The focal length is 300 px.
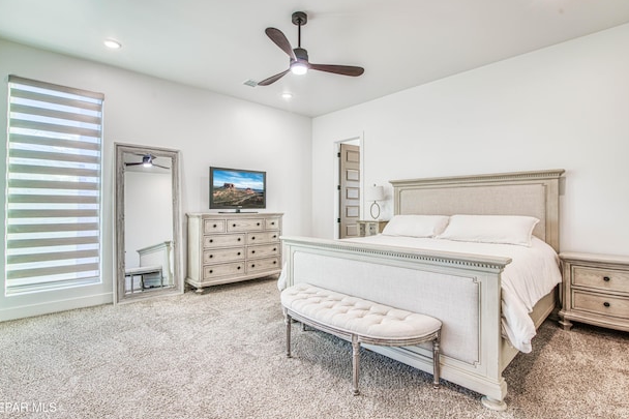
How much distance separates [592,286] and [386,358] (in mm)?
2111

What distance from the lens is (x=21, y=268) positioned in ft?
11.0

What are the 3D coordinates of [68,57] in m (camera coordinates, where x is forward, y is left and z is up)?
(3.59, 2.89, 1.79)

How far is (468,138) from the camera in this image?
3.99 metres

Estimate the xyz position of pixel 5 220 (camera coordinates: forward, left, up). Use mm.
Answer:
(3239, 3258, -119)

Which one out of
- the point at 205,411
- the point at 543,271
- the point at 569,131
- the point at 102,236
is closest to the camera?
the point at 205,411

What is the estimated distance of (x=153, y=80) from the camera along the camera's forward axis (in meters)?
4.18

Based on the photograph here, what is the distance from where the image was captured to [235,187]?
4.93 meters

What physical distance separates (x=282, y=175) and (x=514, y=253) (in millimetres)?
3996

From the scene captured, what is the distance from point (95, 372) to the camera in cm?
220

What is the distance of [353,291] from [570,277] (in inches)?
85.9

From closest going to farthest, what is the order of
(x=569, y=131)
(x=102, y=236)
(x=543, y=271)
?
(x=543, y=271), (x=569, y=131), (x=102, y=236)

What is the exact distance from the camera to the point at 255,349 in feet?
8.34

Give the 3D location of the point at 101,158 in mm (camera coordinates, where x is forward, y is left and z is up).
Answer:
(3796, 2639, 631)

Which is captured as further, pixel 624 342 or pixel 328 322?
pixel 624 342

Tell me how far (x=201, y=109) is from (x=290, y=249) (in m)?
2.84

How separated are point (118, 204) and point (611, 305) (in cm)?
534

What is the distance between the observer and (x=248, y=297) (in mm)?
4024

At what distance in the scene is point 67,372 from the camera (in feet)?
7.21

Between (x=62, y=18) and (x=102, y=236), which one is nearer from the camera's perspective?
(x=62, y=18)

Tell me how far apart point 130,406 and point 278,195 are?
4.08 m

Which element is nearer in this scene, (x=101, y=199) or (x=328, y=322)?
(x=328, y=322)

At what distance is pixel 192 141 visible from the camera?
4.55 metres
